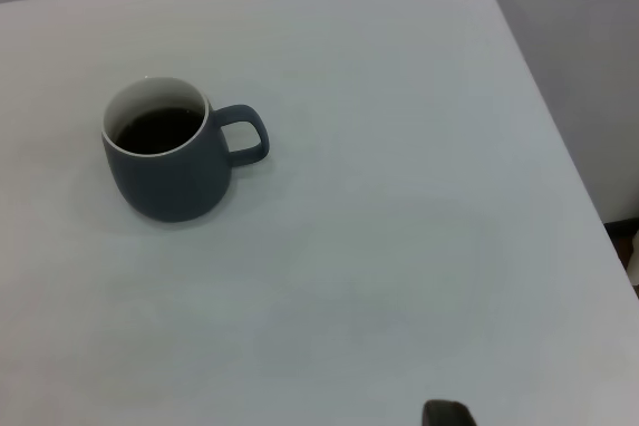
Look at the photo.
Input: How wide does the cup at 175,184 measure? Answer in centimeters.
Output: Maybe 11.1 centimeters.
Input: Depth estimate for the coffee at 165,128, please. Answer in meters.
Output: Its depth is about 0.563 meters.
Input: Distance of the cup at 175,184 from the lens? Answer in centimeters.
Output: I'd say 51.9 centimeters.
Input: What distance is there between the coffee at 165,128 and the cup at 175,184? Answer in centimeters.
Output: The distance is about 6.9 centimeters.
